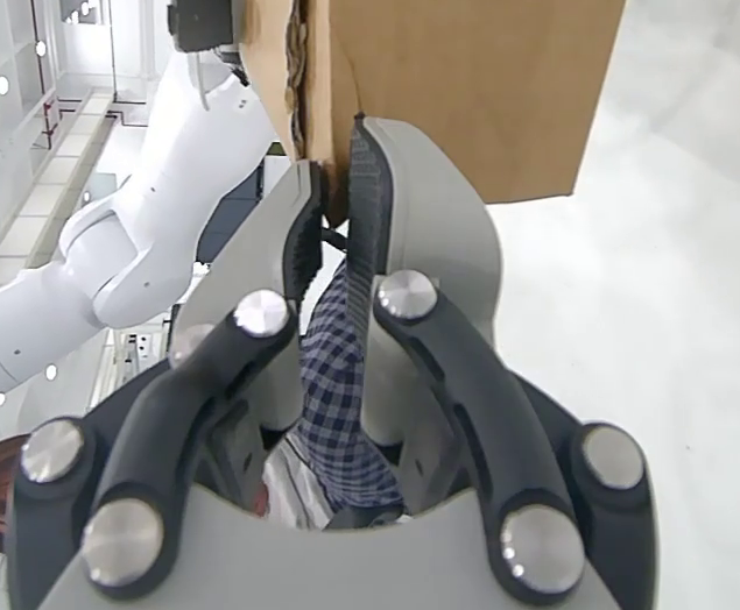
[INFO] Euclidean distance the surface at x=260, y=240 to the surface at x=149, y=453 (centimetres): 4.4
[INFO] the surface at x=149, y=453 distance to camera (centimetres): 7.0
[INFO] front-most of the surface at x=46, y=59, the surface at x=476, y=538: surface at x=476, y=538
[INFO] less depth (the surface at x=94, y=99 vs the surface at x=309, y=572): surface at x=309, y=572
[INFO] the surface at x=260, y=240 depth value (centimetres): 10.2
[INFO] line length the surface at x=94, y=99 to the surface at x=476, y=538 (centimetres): 760.2
